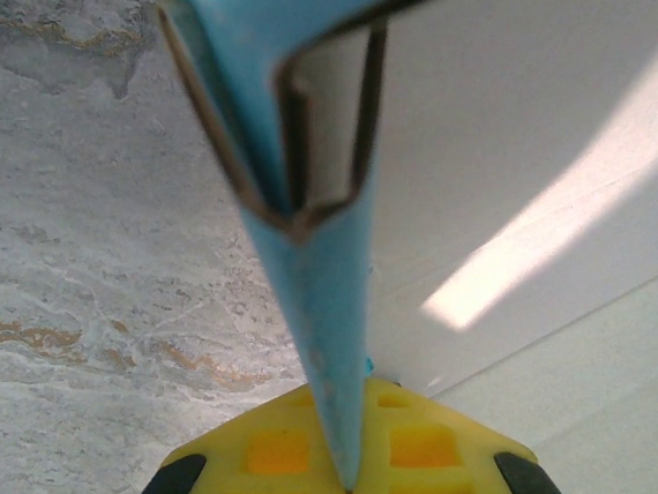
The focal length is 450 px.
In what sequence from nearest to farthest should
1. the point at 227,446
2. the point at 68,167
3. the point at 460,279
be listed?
the point at 227,446 → the point at 68,167 → the point at 460,279

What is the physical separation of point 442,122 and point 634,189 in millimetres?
72

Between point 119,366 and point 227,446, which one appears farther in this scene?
point 119,366

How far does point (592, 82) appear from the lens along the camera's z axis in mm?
131

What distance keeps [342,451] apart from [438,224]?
8.6cm

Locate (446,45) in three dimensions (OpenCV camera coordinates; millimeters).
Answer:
(32, -54, 120)

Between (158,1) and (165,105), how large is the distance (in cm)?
2.5

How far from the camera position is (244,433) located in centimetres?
7.1

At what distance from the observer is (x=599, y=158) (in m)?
0.138

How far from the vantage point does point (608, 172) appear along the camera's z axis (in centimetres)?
14.0

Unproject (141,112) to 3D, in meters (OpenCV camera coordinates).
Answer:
(-0.049, -0.035, 0.117)

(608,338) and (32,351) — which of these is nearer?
(32,351)

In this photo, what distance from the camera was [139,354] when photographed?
0.430 feet

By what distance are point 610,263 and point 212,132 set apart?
13.4cm

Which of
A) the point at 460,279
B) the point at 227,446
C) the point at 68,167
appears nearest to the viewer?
the point at 227,446

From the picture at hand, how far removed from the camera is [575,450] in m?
0.170

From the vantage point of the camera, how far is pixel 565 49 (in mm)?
127

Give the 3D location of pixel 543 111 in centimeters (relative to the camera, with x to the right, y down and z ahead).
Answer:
(6.3, -4.0, 13.1)

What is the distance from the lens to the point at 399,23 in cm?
11.6

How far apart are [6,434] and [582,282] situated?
18.3 cm

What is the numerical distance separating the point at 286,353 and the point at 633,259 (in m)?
0.121

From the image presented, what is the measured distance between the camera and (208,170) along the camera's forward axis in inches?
4.83
